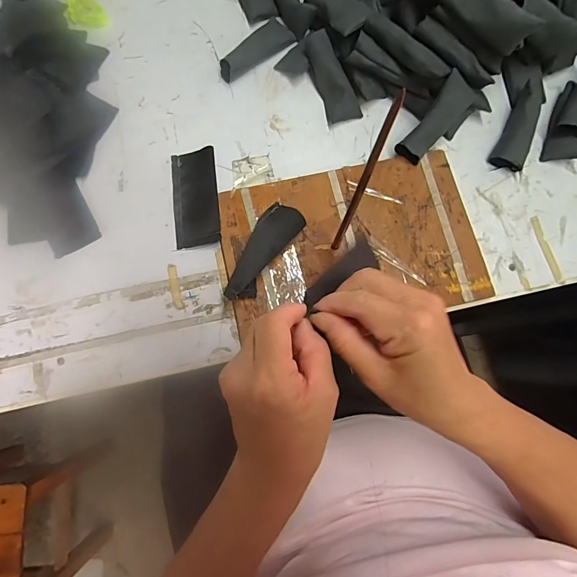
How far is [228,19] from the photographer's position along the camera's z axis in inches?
18.78

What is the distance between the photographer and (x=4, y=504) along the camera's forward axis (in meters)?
0.624

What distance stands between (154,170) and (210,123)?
8.9 centimetres

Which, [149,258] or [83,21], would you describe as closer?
[149,258]

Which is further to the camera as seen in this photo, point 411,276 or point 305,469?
point 411,276

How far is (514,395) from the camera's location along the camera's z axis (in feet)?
3.060

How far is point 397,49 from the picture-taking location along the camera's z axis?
40.6 cm

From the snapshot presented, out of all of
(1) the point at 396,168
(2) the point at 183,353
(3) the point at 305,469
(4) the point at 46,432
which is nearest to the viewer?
(3) the point at 305,469

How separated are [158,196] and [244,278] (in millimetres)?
153

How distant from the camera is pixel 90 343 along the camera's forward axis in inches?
15.38

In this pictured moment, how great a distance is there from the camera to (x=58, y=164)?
0.416 meters

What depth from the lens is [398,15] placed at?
0.432 m

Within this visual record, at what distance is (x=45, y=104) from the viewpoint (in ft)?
1.383

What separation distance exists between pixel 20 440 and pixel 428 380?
131.7cm

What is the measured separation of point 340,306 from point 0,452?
120.1 cm

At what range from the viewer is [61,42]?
441mm

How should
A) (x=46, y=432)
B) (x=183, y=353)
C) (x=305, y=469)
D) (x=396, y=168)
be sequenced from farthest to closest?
(x=46, y=432) → (x=396, y=168) → (x=183, y=353) → (x=305, y=469)

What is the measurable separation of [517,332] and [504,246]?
1.750 ft

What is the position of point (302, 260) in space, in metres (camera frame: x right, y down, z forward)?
(0.015, -0.031, 0.409)

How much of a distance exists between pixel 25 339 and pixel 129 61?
356mm

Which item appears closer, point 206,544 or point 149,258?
point 206,544

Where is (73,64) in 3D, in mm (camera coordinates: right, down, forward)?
(-266, -277, 440)

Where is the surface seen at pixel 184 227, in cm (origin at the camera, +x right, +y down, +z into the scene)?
(-11.7, -6.9, 41.4)
